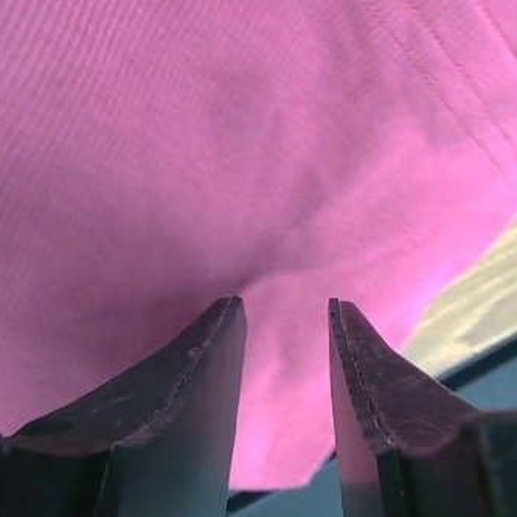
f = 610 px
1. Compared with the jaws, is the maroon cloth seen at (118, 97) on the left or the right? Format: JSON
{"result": "left"}
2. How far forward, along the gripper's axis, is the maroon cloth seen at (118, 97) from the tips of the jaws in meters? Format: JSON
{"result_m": 0.010}
